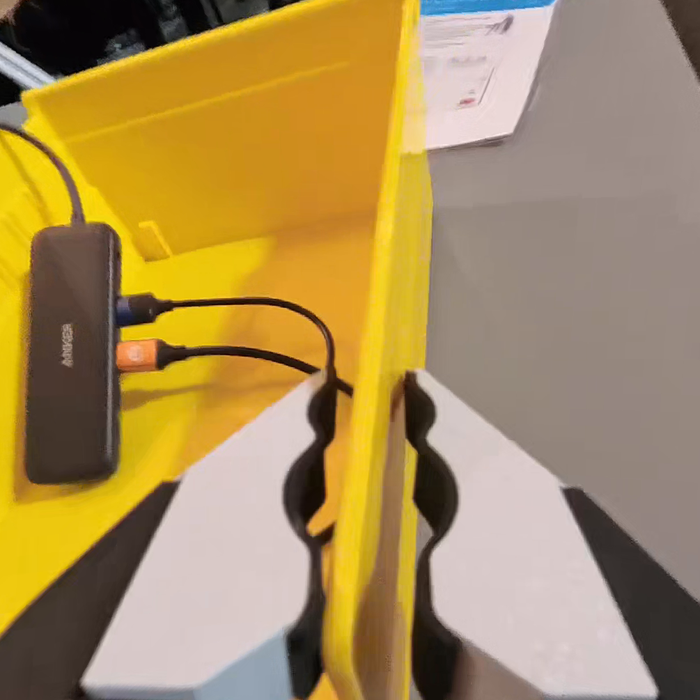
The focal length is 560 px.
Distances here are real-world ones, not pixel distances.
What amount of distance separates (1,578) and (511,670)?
0.753 feet

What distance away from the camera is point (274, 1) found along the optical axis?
2344mm

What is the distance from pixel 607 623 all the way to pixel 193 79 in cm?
29.5

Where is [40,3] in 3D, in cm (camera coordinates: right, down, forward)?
(-90.8, -99.5, 185.5)

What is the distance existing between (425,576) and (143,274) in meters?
0.313

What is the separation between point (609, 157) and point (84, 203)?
0.925 ft

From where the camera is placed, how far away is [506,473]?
9.4 cm

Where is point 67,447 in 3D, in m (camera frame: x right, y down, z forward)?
(-0.116, 0.042, 0.232)

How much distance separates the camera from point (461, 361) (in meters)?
0.237

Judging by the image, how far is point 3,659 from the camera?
0.064 meters

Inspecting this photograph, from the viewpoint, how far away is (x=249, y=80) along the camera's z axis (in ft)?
0.943

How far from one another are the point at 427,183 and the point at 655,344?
12.6 centimetres

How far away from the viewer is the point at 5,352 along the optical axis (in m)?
0.260

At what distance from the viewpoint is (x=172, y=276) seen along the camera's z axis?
0.337 m

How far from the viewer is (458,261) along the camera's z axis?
0.932 ft

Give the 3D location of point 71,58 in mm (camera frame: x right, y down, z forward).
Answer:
(-940, -961, 2103)

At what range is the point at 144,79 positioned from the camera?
11.50 inches
